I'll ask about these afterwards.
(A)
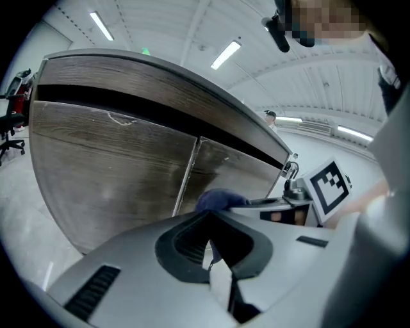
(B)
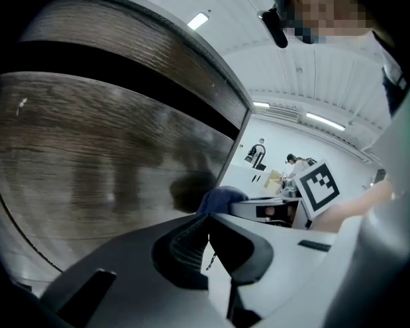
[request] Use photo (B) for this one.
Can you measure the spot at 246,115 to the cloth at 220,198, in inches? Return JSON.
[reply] {"answer_in": 6.7}
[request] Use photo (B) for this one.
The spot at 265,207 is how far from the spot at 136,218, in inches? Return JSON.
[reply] {"answer_in": 7.9}
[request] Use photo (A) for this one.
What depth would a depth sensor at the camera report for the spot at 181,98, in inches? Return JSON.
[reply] {"answer_in": 4.9}
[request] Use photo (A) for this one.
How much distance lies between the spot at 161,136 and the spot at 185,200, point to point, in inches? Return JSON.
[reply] {"answer_in": 5.7}
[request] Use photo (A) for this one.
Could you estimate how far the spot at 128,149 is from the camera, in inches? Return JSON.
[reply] {"answer_in": 4.9}
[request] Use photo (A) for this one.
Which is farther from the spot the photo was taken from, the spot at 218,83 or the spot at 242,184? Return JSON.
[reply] {"answer": "spot at 218,83"}
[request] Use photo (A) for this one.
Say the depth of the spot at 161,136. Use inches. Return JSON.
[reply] {"answer_in": 5.5}
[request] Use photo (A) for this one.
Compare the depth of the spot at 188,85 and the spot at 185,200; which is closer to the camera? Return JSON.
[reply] {"answer": "spot at 188,85"}
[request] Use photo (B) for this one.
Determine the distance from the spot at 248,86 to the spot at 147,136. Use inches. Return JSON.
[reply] {"answer_in": 161.2}
